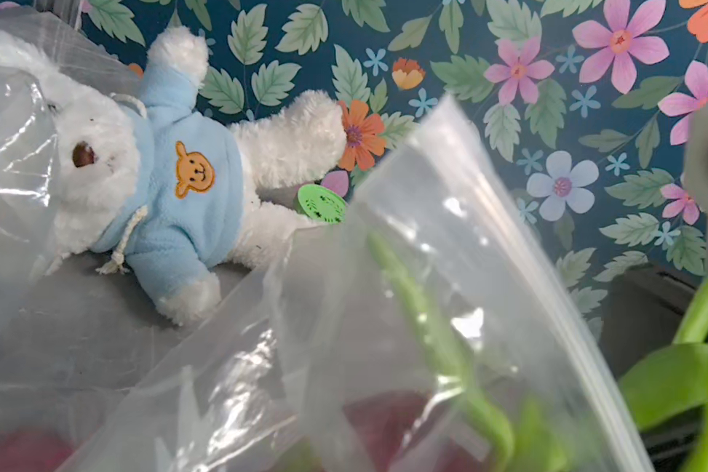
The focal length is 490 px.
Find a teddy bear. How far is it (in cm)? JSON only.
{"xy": [164, 176], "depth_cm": 35.6}
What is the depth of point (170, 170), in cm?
35.9
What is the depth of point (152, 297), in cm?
36.5
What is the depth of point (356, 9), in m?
0.557
